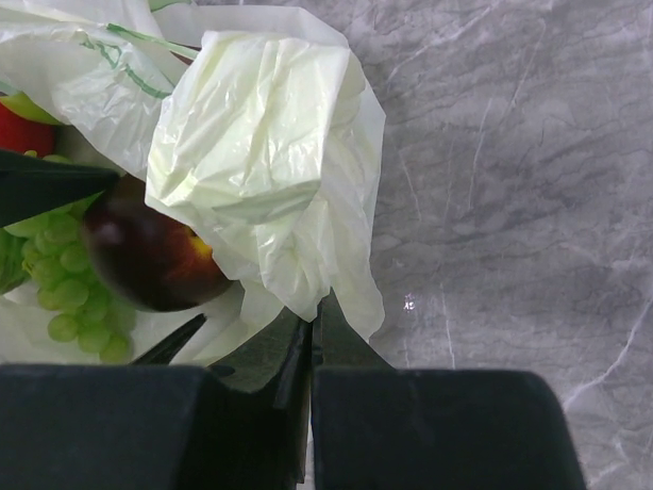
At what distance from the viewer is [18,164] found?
6.56 inches

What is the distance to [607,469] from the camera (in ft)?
0.61

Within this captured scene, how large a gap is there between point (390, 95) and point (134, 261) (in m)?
0.14

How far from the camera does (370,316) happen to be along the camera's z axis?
0.17m

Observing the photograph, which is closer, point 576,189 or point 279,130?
point 279,130

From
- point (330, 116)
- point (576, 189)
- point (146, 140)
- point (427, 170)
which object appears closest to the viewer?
point (330, 116)

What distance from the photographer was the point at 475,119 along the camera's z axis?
18.7cm

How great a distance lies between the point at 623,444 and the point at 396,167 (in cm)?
16.2

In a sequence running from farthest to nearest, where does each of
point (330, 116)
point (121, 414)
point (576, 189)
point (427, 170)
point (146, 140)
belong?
point (427, 170) > point (576, 189) > point (146, 140) > point (330, 116) > point (121, 414)

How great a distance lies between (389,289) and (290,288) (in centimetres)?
10.1

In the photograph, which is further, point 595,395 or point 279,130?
point 595,395

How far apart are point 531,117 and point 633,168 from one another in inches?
1.78

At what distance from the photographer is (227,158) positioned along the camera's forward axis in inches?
4.47

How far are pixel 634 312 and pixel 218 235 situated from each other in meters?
0.17

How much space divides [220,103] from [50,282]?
0.21m

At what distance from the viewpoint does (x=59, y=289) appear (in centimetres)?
25.6

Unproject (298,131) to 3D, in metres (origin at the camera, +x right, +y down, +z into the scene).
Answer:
(-0.008, -0.031, 0.113)

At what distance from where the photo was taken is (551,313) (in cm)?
18.7

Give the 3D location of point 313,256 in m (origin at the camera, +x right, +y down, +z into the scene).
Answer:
(-0.004, 0.003, 0.131)

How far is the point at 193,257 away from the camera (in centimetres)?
18.7

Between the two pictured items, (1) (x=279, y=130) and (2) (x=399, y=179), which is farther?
(2) (x=399, y=179)

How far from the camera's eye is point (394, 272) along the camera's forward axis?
0.21 meters

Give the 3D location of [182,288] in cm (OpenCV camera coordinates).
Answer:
(-6.6, 2.0, 19.1)
